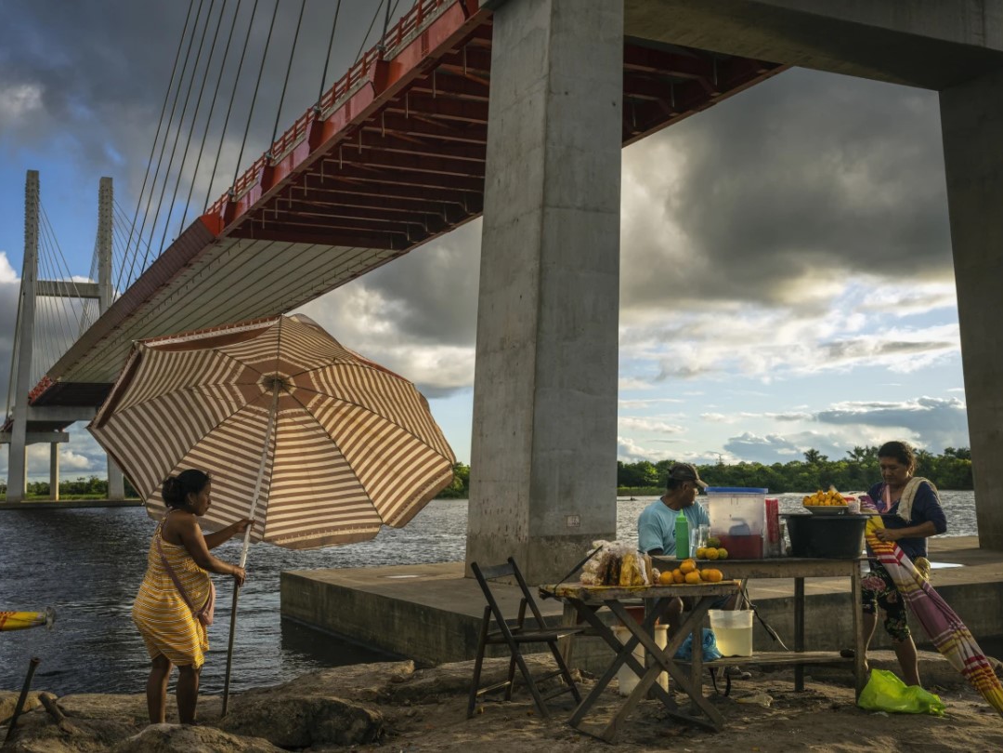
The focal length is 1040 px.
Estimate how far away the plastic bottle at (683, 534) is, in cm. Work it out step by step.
Opposite edges: (682, 509), (682, 559)
Physical size ≈ 25.1 cm
Size in pixels = 559 - 509 = 50 px
Distance from the camera = focal length × physical size / size in pixels = 1040 × 25.1 / 50 = 522.1 cm
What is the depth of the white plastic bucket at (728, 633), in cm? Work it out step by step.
Opposite edges: (731, 610), (731, 656)
Physical size ≈ 25.6 cm
Size in pixels = 656 - 610 = 46 px
Distance from the camera = focal length × physical size / size in pixels = 1040 × 25.6 / 46 = 578.8 cm
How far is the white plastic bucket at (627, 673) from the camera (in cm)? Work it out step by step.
Opposite edges: (623, 626), (623, 696)
Physical size ≈ 36.6 cm
Size in pixels = 696 - 626 = 70 px
Distance from the camera = focal length × physical size / size in pixels = 1040 × 36.6 / 70 = 543.8 cm
